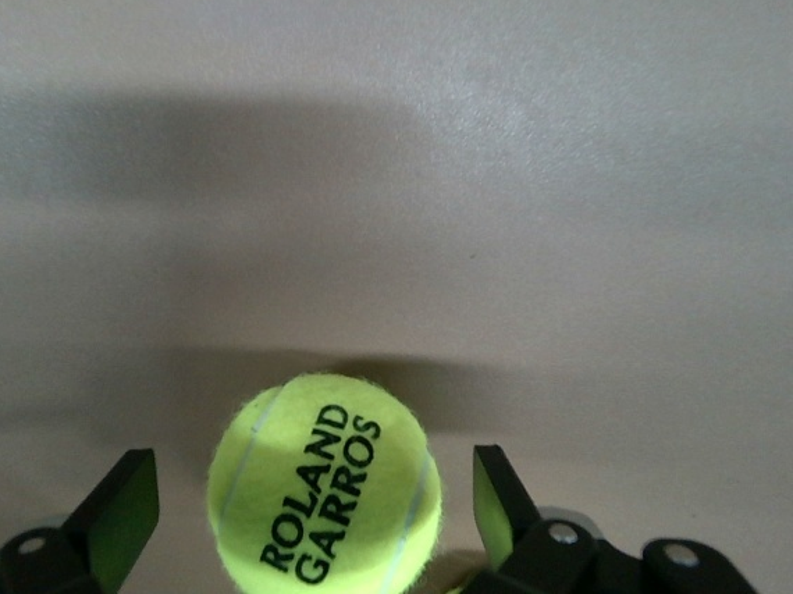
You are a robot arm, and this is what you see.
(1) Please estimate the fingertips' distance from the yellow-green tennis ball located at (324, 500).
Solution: Estimated at 36 millimetres.
